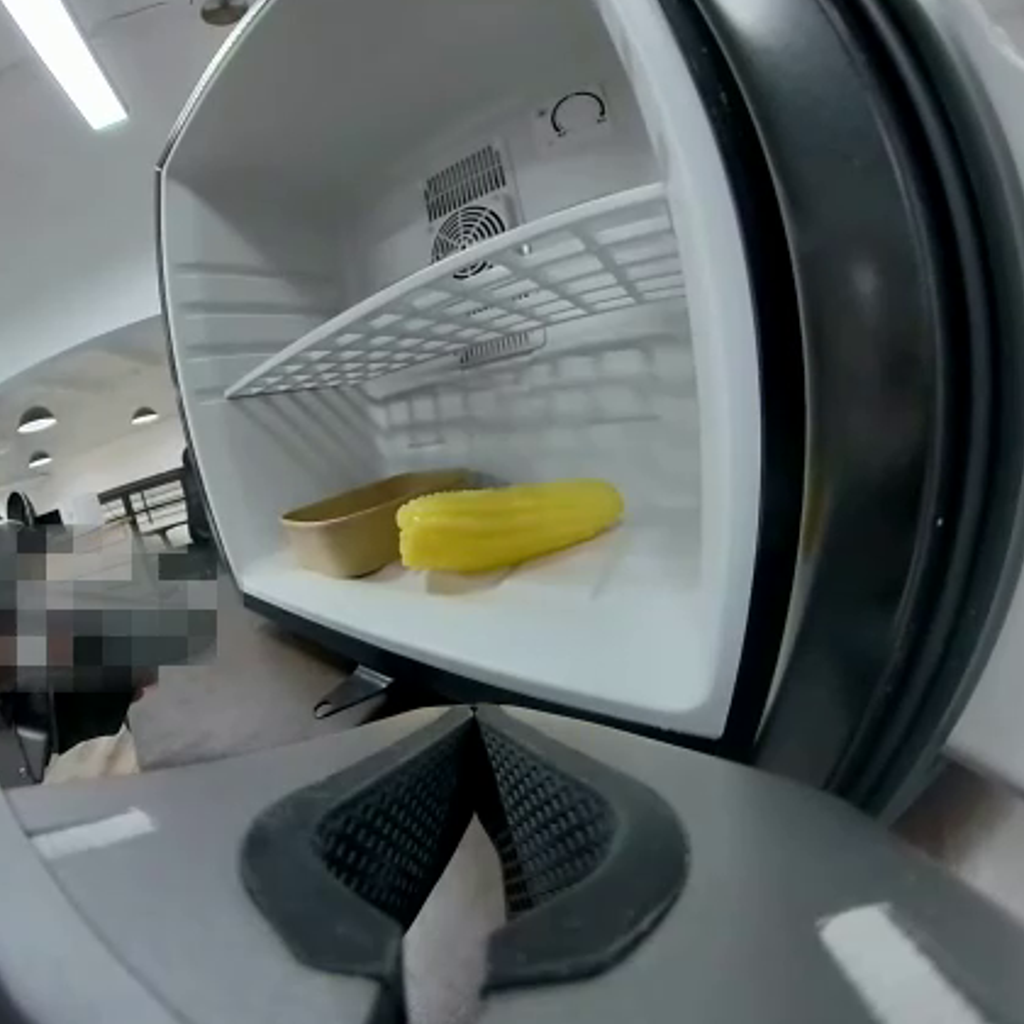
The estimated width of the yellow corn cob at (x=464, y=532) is 0.046 metres.
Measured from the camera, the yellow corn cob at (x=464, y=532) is 0.216 metres away.
